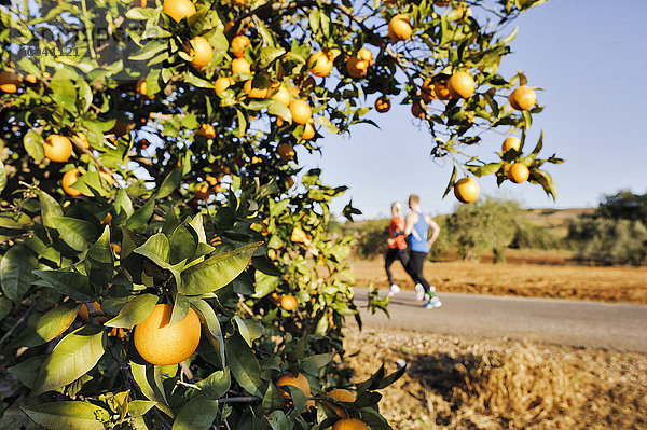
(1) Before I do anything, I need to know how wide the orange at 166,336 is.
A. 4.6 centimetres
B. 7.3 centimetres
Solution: B.
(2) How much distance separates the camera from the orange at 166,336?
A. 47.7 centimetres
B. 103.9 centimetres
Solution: A.
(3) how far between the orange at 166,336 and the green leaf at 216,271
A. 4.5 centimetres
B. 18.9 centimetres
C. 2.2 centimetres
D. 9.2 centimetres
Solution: D.
